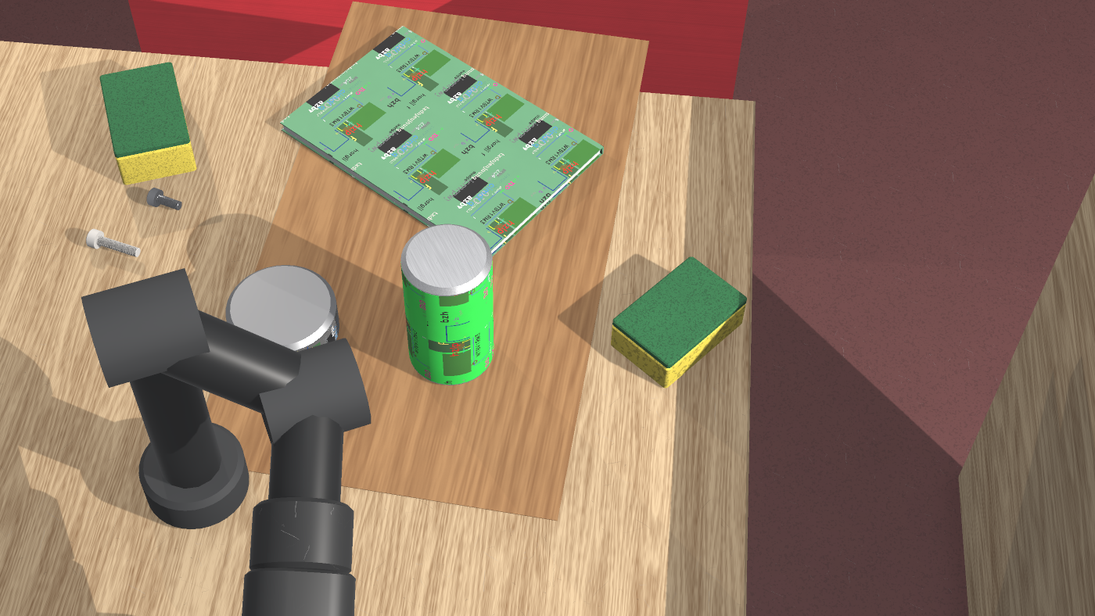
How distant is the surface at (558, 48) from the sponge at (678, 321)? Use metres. Close to 0.35 metres.
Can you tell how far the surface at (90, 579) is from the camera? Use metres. The surface at (90, 579) sits about 1.10 metres away.
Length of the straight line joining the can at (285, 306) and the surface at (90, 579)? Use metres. Approximately 0.25 metres.
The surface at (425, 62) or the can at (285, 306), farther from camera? The more distant is the surface at (425, 62).
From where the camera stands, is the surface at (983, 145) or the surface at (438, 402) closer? Pretty sure it's the surface at (438, 402).
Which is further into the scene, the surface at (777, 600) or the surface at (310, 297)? I'd go with the surface at (777, 600).
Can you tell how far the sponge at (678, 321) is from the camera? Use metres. I'd estimate 1.20 metres.
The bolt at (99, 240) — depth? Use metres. It's roughly 1.27 metres from the lens.
